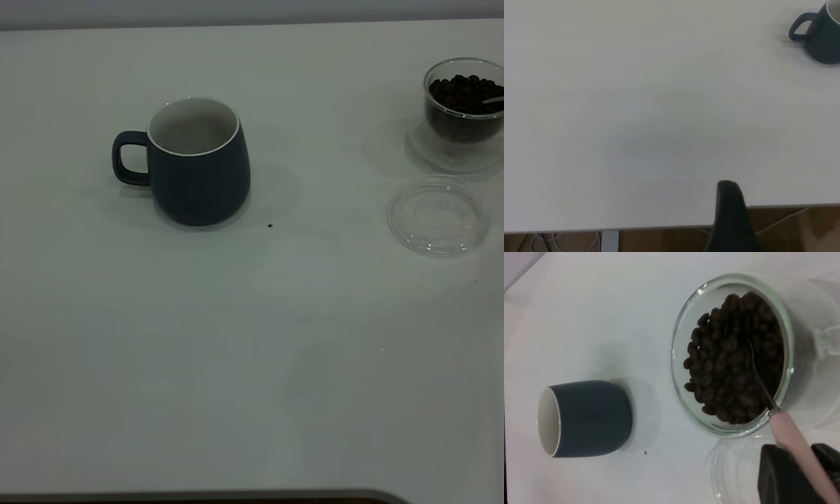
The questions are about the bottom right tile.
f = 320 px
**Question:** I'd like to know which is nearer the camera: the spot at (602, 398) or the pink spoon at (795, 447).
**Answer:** pink spoon at (795, 447)

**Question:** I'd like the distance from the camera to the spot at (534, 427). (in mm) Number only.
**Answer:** 695

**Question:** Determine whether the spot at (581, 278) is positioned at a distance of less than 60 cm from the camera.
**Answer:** Yes

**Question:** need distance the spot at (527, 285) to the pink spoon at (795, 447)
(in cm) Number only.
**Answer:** 74.0

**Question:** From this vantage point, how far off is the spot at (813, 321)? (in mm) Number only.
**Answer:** 215

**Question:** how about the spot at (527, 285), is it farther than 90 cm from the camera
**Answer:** No

